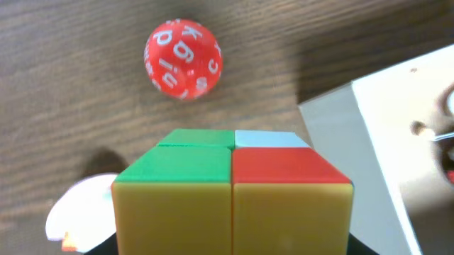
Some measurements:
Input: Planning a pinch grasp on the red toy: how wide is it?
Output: 6.0 cm
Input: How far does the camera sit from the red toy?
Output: 16.4 cm
